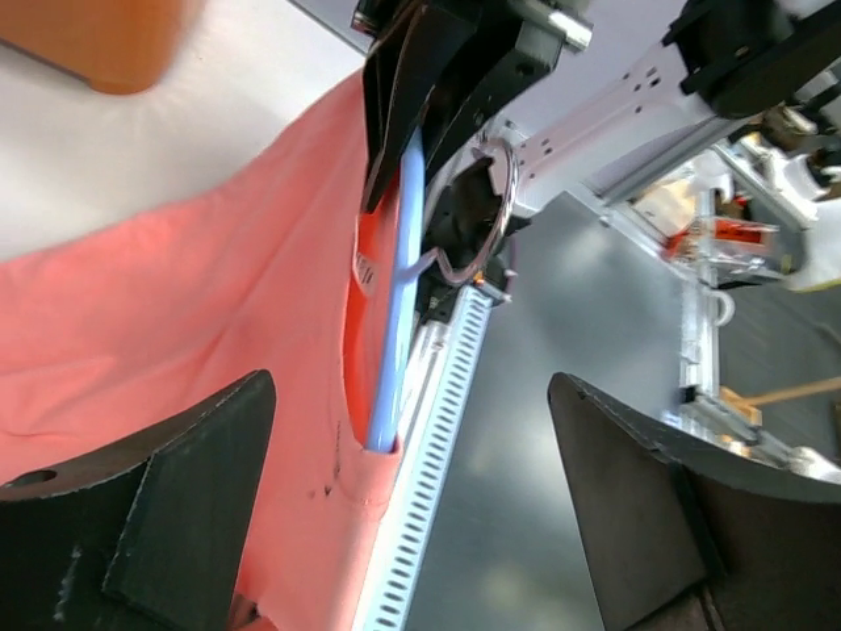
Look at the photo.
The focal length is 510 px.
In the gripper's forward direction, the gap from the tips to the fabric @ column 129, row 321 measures 185 mm.
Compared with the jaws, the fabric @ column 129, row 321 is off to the left.
